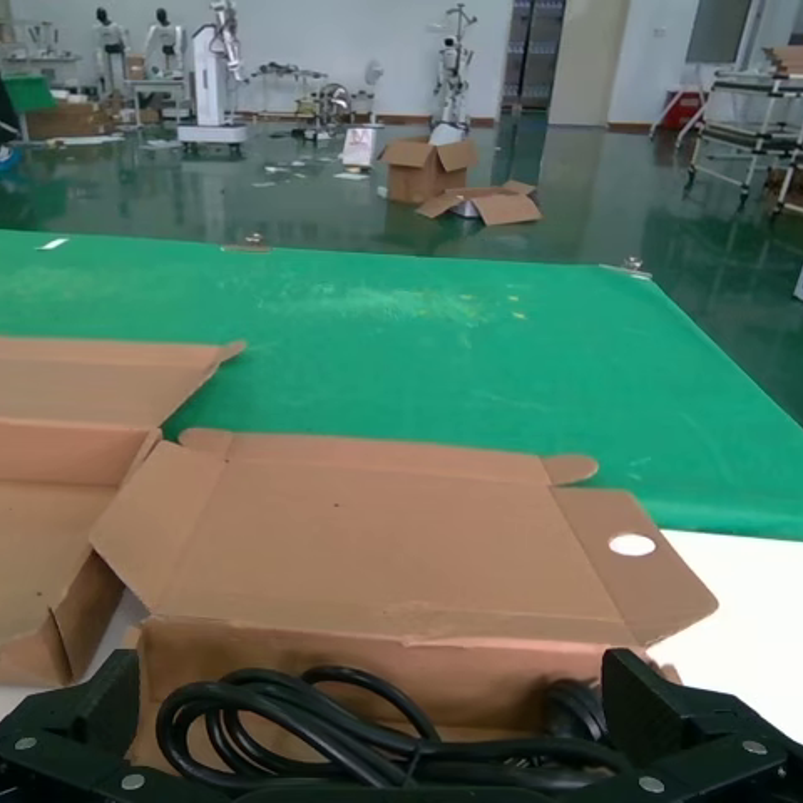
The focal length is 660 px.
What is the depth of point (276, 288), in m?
0.815
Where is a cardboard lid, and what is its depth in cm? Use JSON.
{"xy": [414, 542], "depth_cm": 37.4}
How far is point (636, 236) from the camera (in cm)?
329.9
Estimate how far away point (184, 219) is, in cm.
365.9
